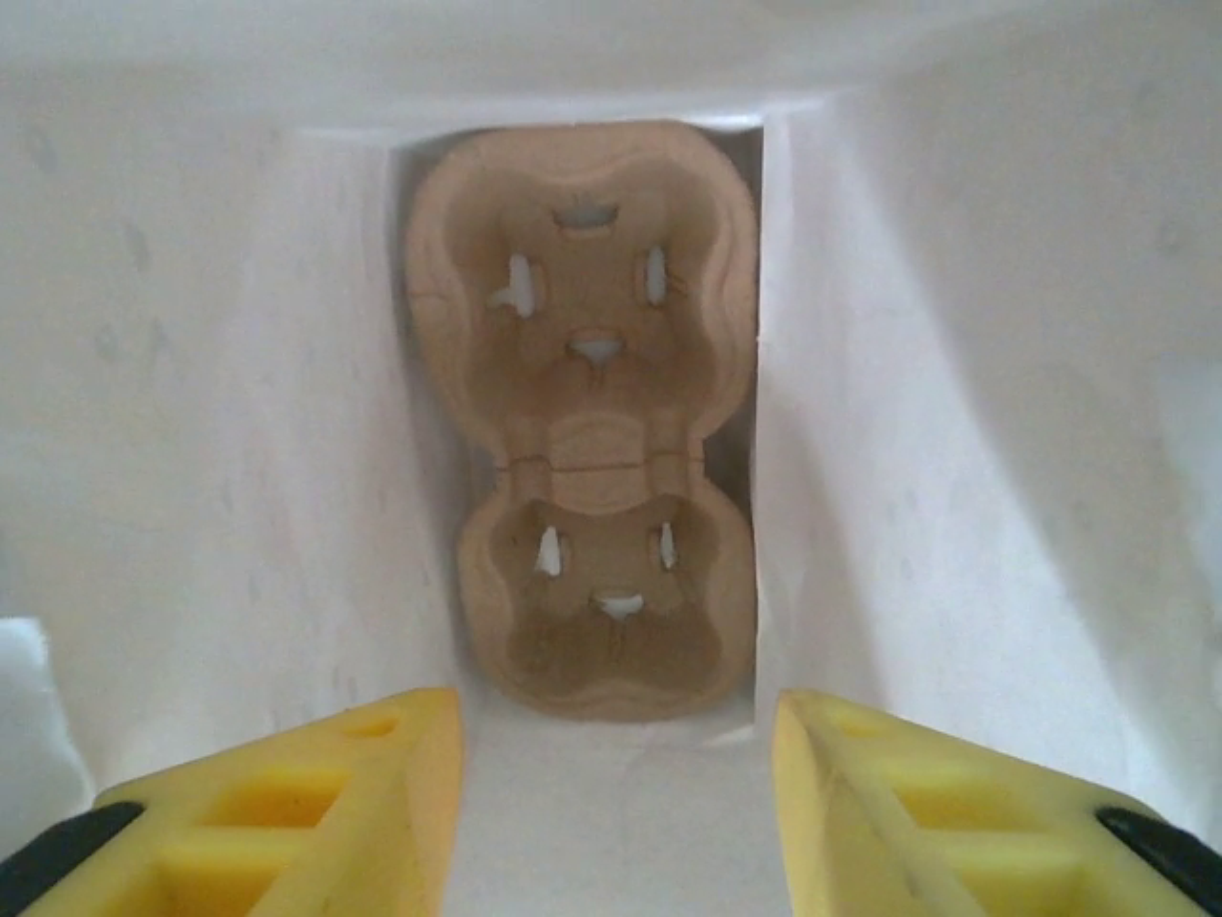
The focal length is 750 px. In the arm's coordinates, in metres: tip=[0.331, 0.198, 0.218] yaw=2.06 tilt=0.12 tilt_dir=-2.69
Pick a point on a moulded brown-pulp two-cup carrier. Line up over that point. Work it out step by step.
Moulded brown-pulp two-cup carrier: pixel (583, 421)
Where the gripper would land: (613, 386)
Gap right in the picture ≈ -0.009 m
Gap up in the picture ≈ -0.009 m
Picture right, in the arm's axes = (cos(yaw), sin(yaw)) = (cos(2.06), sin(2.06)) = (-0.470, 0.883)
Picture up, in the arm's axes = (-sin(yaw), cos(yaw)) = (-0.883, -0.470)
Move = gap right · picture right + gap up · picture up = -0.009 · (-0.470, 0.883) + (-0.009) · (-0.883, -0.470) = (0.012, -0.004) m
Goal = tip + move = (0.331, 0.198) + (0.012, -0.004) = (0.343, 0.194) m
Distance to move = √(0.012² + (-0.004)²) = 0.013 m
Lined up to begin with (within 0.02 m)? 0.013 < 0.02, so yes
